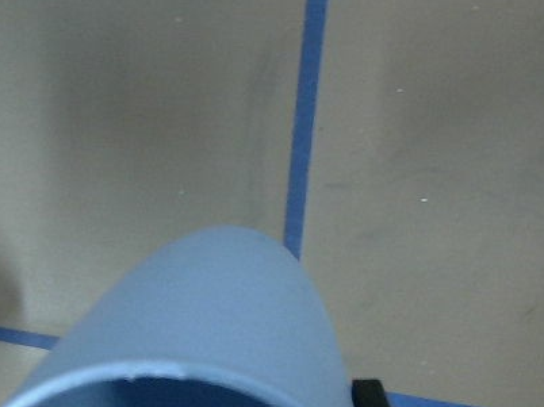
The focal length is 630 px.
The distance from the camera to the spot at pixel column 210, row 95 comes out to 30.9 cm.
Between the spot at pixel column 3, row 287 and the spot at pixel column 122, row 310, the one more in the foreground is the spot at pixel column 122, row 310.
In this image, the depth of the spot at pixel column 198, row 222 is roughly 33.2 cm.
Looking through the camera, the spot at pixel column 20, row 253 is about 35.8 cm away.
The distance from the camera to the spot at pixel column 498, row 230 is 30.5 cm.
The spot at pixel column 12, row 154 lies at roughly 34.0 cm from the camera.
